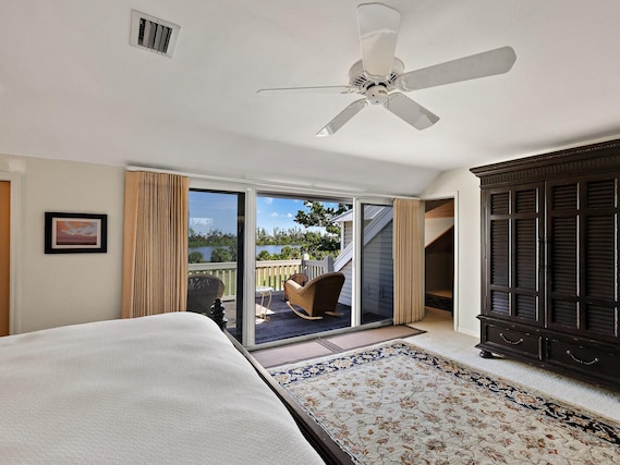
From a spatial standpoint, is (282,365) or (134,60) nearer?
(134,60)

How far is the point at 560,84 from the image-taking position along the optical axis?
77.4 inches

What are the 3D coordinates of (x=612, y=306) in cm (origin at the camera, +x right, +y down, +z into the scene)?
(261, 64, 260)

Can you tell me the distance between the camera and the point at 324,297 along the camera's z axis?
5.05 meters

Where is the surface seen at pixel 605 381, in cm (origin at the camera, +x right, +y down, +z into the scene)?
(254, 128, 260)

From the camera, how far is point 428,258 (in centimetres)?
615

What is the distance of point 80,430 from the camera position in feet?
3.07

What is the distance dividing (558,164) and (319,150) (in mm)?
2374

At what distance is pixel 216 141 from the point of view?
3.08m

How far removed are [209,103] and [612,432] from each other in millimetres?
3750

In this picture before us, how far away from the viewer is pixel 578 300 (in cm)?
280

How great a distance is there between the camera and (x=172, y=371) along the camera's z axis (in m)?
1.36

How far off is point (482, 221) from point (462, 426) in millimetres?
2234

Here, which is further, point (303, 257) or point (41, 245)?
point (303, 257)

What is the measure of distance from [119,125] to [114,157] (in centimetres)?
44

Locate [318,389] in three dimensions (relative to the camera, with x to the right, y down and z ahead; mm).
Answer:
(85, 1422, 2835)

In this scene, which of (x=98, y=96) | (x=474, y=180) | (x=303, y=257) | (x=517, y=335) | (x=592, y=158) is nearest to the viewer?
(x=98, y=96)

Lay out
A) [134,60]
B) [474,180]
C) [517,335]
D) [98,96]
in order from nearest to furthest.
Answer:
[134,60], [98,96], [517,335], [474,180]

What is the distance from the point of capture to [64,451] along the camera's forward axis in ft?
2.79

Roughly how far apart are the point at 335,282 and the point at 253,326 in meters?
1.67

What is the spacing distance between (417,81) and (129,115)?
89.1 inches

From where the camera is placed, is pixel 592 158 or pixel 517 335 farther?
pixel 517 335

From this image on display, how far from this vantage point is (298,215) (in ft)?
25.1
